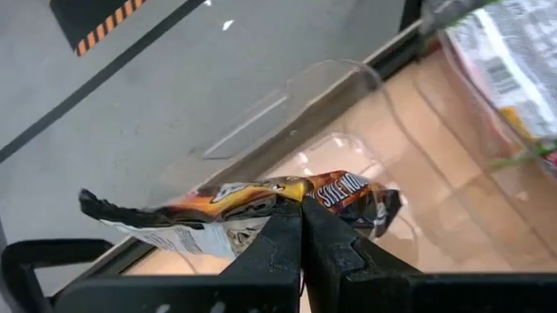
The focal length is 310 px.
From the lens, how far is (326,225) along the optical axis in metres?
0.08

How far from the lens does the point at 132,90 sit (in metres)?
1.42

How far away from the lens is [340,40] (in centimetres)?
120.7

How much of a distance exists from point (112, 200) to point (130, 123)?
0.35 m

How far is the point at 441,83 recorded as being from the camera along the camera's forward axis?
272 millimetres

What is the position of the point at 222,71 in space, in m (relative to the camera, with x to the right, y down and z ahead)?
(-0.241, -0.364, 1.317)

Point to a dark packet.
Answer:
(253, 206)

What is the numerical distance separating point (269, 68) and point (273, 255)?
1256 mm

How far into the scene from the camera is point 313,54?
4.017ft

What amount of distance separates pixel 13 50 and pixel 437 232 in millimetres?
2229

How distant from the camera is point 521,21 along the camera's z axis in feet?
0.77

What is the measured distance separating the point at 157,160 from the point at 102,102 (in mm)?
448

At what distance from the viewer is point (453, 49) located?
24.9 cm

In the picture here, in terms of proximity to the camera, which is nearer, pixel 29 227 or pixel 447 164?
pixel 447 164

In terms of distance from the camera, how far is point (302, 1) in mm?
1289

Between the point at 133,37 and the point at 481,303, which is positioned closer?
the point at 481,303

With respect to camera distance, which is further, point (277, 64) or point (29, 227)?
point (29, 227)

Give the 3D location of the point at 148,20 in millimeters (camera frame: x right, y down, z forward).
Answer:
(-636, -665, 1486)
